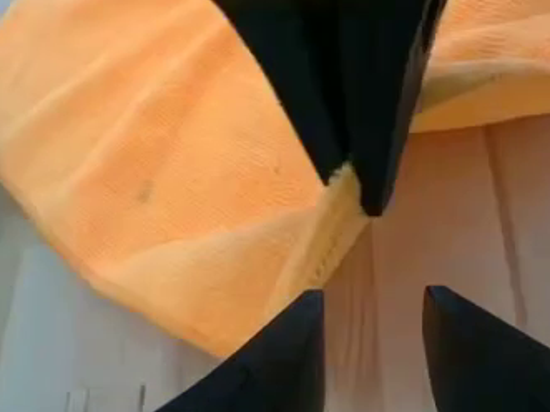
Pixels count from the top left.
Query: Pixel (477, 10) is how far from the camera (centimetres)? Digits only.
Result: 19.2
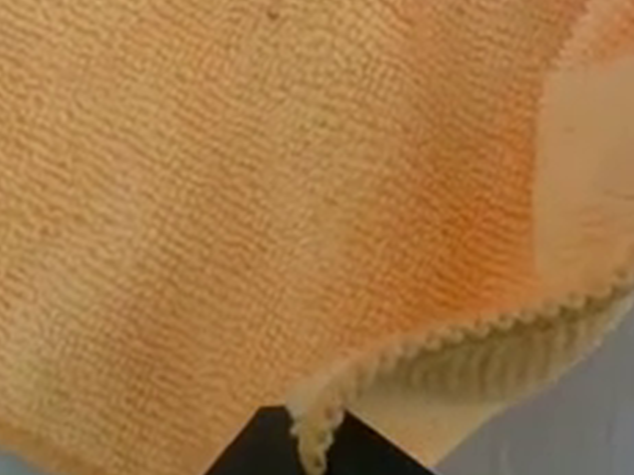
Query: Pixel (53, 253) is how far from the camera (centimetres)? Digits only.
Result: 14.5
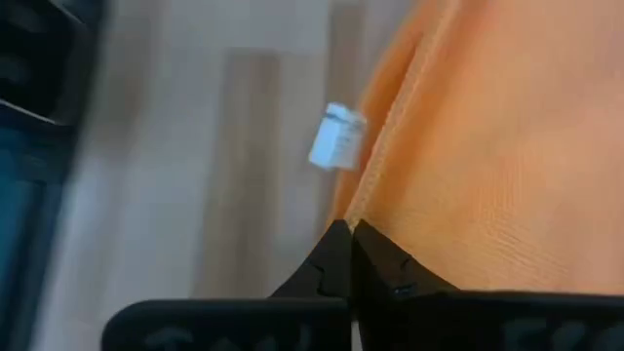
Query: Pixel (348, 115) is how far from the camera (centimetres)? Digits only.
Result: 12.3
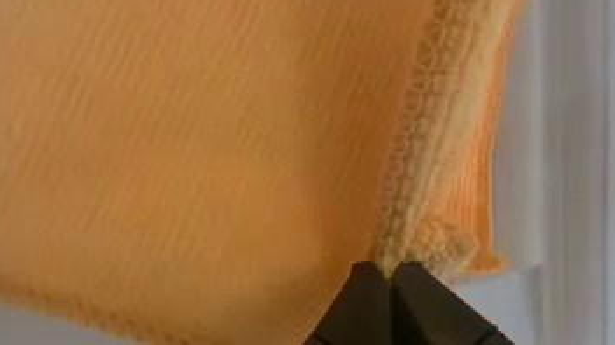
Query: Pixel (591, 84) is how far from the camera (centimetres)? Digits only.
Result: 20.1
